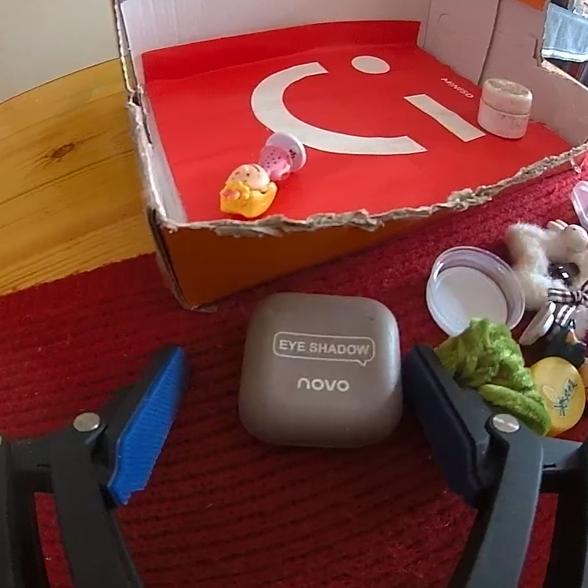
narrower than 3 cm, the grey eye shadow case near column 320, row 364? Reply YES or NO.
NO
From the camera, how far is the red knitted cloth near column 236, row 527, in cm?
8.5 cm
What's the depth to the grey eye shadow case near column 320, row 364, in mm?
99 mm
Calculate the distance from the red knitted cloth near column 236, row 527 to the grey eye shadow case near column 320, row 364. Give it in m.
0.056 m
